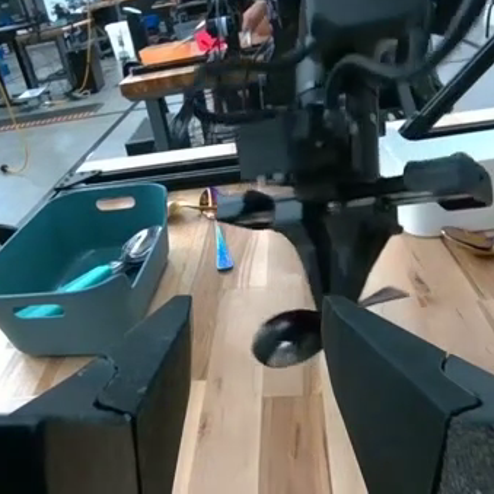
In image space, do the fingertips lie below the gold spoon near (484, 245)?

Yes

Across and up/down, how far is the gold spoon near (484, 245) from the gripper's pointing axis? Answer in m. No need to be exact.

Right: 0.24 m / down: 0.10 m

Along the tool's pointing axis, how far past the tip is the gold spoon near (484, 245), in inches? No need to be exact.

About 13 in

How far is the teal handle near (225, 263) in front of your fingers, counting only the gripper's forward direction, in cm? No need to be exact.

About 37 cm

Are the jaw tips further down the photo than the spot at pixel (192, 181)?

Yes

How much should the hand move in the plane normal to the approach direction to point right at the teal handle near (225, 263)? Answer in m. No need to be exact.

Left: 0.01 m / down: 0.15 m

